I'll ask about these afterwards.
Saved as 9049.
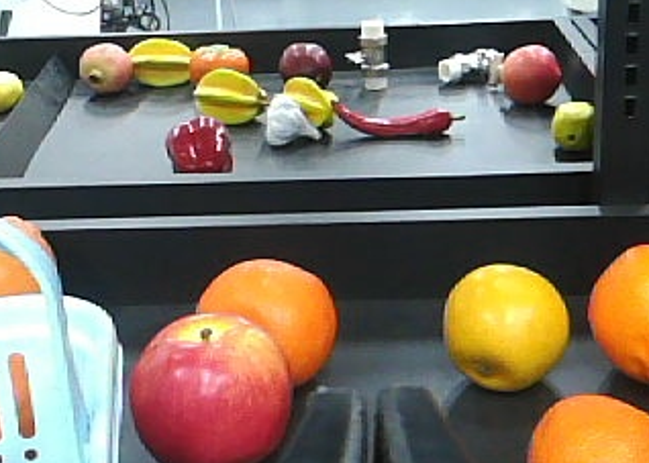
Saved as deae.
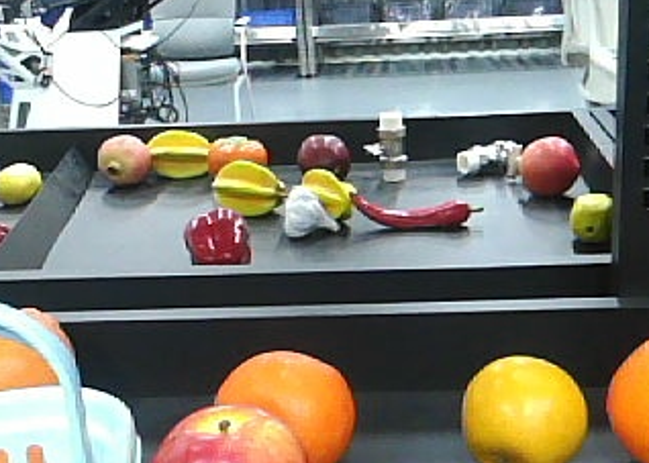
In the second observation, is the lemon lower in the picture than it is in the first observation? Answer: yes
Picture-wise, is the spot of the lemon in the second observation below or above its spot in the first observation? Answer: below
